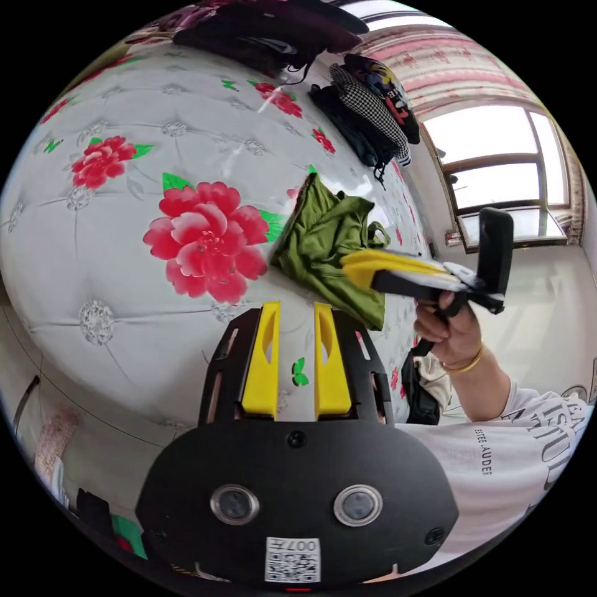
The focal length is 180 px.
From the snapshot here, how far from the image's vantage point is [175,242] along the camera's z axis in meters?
0.15

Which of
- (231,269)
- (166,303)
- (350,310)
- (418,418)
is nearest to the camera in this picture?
(166,303)

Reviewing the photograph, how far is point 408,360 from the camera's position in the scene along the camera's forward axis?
2.202ft

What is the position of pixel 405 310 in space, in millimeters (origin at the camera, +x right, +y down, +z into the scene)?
(470, 30, 698)

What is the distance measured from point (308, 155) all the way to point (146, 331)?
1.477ft

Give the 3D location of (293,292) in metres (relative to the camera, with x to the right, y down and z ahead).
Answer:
(-0.011, -0.016, 0.260)

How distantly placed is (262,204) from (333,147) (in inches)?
16.54

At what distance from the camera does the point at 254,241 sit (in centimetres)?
22.2

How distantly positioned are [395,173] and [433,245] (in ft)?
5.00

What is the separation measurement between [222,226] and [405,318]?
29.80 inches

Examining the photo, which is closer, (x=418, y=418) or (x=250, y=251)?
(x=250, y=251)

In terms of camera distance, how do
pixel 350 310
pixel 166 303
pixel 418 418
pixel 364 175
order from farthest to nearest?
pixel 418 418 → pixel 364 175 → pixel 350 310 → pixel 166 303

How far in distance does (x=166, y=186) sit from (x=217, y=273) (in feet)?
0.42

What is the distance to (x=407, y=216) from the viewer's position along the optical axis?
1008 mm

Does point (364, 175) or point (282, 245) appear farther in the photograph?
point (364, 175)

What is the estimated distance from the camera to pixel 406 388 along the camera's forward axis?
27.54 inches

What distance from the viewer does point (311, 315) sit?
0.926 feet

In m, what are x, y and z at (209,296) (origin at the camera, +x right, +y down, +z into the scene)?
(-0.100, -0.007, 0.177)

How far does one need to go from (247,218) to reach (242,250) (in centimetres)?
4.9

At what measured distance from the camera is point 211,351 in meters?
0.17

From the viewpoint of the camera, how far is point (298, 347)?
0.26 metres

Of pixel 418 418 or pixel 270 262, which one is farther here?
pixel 418 418

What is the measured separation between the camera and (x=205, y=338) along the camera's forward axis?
0.17 metres
